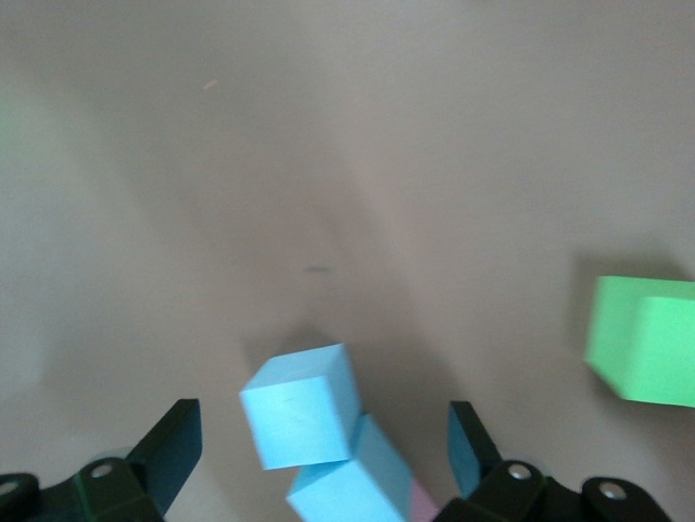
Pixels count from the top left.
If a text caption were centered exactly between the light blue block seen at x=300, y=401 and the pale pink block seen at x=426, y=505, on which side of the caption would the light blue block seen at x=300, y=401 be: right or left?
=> left
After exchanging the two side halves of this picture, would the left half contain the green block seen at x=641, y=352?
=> yes
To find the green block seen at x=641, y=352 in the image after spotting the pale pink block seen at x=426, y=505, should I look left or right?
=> right
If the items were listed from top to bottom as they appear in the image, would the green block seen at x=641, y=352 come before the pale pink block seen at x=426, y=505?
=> yes
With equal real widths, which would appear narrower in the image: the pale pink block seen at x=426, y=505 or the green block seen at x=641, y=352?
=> the pale pink block
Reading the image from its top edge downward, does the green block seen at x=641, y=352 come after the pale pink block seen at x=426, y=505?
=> no
